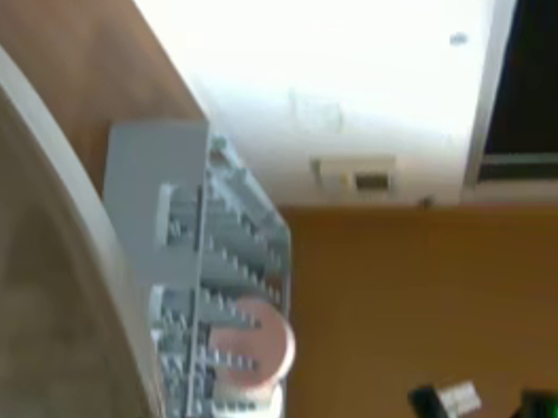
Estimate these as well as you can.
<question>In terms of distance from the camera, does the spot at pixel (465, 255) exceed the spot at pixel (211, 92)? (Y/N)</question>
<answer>Y</answer>
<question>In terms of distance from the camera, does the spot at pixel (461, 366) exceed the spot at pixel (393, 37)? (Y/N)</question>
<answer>Y</answer>
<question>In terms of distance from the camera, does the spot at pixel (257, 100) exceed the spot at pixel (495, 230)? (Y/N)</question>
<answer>N</answer>
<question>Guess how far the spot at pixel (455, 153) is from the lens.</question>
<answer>Depth: 110.9 centimeters.</answer>
